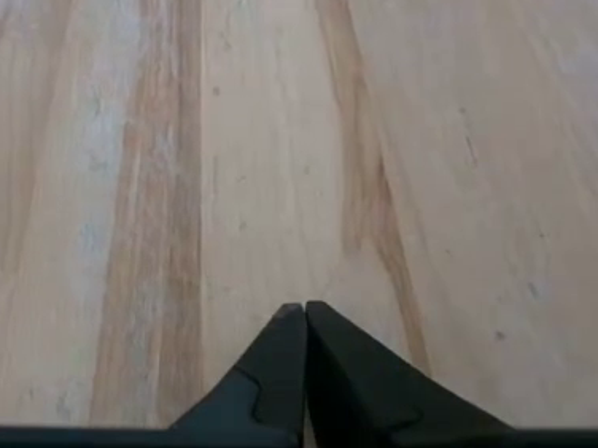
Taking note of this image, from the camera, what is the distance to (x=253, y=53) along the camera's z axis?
0.160 metres

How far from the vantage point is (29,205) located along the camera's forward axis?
0.134 meters

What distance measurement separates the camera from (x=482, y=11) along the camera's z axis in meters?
0.165

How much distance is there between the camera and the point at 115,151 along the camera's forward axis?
0.142m

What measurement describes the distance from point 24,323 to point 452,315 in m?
0.099

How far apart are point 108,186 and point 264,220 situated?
4.4 cm

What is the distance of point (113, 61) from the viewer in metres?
0.160

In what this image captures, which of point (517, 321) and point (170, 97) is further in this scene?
point (170, 97)

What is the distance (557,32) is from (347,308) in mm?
107

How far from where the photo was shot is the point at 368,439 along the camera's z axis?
6.6cm

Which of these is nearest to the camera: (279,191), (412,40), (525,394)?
(525,394)

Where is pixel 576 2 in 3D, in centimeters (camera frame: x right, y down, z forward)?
(8.3, -6.7, 16.5)

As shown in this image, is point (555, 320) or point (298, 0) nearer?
point (555, 320)

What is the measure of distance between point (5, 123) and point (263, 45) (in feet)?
0.269

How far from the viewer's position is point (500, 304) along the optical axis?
11.8 centimetres

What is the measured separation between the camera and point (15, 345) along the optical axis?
0.378 feet

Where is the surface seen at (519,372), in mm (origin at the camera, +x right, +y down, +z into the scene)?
(45, 31, 110)

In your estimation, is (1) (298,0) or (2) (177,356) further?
(1) (298,0)

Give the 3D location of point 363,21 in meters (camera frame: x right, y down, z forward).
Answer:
(0.020, -0.063, 0.164)

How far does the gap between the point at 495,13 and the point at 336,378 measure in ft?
0.437

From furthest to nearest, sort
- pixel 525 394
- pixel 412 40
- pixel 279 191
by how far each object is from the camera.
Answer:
pixel 412 40 → pixel 279 191 → pixel 525 394

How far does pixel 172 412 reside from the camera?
0.352ft

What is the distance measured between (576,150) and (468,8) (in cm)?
5.8
